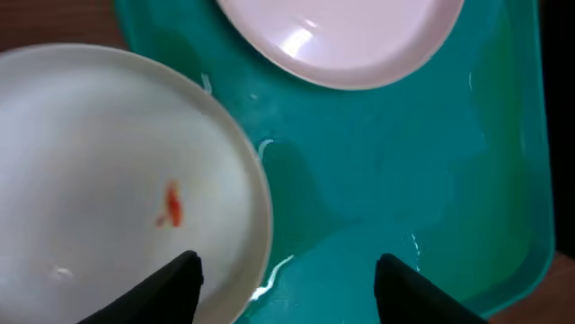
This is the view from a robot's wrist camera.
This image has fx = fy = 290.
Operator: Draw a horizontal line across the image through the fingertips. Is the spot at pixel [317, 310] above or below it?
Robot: Below
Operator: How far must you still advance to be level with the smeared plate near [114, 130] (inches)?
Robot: 3.2 in
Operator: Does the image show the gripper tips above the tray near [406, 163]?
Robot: No
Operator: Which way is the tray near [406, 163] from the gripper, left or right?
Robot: Right
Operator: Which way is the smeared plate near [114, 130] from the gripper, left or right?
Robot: Left
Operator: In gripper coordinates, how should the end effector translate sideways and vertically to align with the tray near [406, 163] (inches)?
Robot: 3.7 in to the right, 1.2 in down
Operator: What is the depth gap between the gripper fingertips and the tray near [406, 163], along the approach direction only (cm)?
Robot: 13.9 cm
